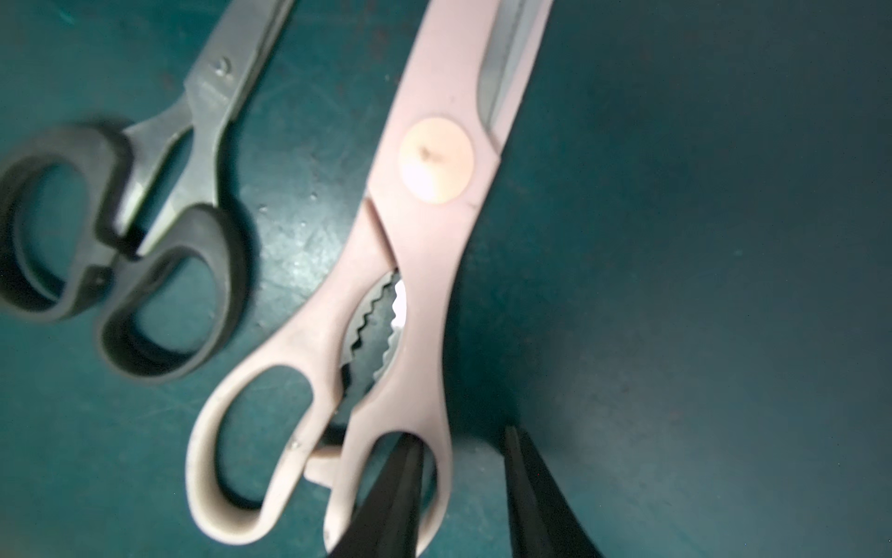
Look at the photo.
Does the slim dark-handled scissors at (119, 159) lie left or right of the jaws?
Confirmed: left.
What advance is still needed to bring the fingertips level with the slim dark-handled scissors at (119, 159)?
Approx. 14 millimetres.
